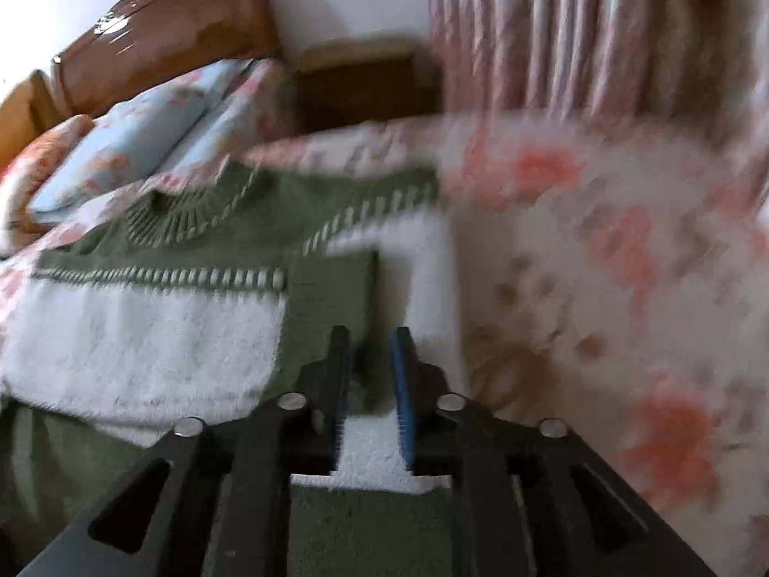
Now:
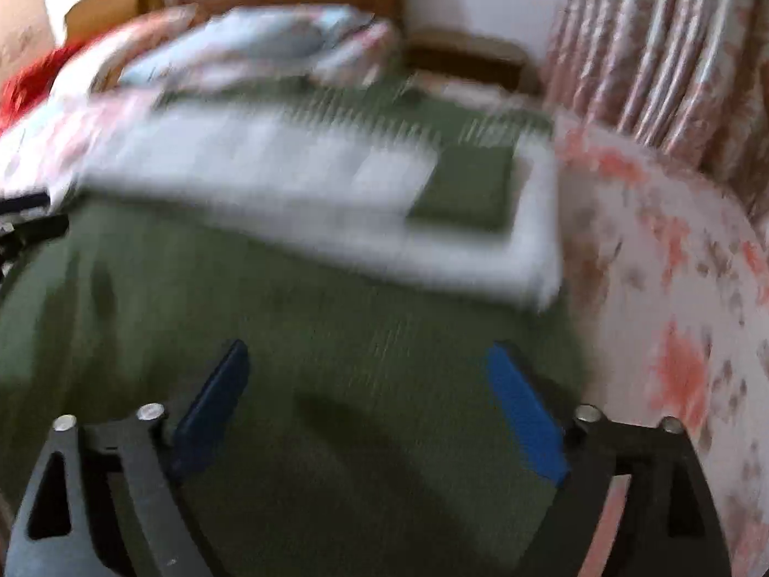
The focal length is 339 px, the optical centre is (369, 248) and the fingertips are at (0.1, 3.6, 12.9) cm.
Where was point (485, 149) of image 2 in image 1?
[342, 257]
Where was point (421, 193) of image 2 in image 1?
[278, 347]
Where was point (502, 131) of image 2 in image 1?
[364, 217]
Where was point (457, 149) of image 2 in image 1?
[310, 261]
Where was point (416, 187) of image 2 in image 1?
[271, 340]
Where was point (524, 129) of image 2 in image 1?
[392, 207]
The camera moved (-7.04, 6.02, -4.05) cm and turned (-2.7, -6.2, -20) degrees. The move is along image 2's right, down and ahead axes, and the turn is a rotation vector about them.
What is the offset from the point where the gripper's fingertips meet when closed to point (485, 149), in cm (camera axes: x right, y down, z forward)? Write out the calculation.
In image 1: (342, 257)
Lens distortion: too large to triangulate
Depth ~ 20.6 cm
Right of the camera ~ 7.6 cm
Down from the camera ~ -6.5 cm
From the fingertips = (right, down, depth) - fingertips = (7.6, -6.5, 20.6) - (0.1, 3.6, 12.9) = (7.5, -10.1, 7.7) cm
Between the fingers? no
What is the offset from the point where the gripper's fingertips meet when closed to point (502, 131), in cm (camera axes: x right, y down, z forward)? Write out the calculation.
In image 1: (364, 217)
Lens distortion: too large to triangulate
Depth ~ 21.4 cm
Right of the camera ~ 9.3 cm
Down from the camera ~ -8.2 cm
From the fingertips = (right, down, depth) - fingertips = (9.3, -8.2, 21.4) - (0.1, 3.6, 12.9) = (9.2, -11.8, 8.5) cm
Between the fingers? no
